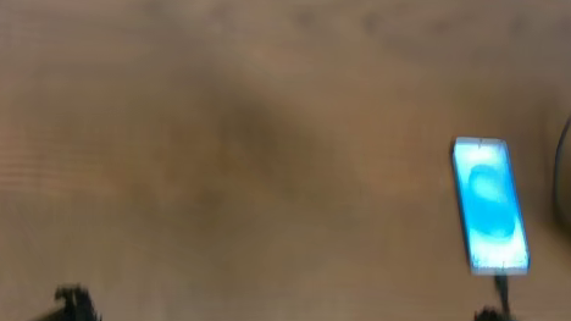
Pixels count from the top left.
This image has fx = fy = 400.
Determine the length of the phone. Measure in inches. Answer in a sentence.
Answer: The estimate for the length of the phone is 6.8 in.
How far off is the phone from whoever took this picture, in inches? Answer in a sentence.
Answer: The distance from the camera to the phone is 18.5 in.
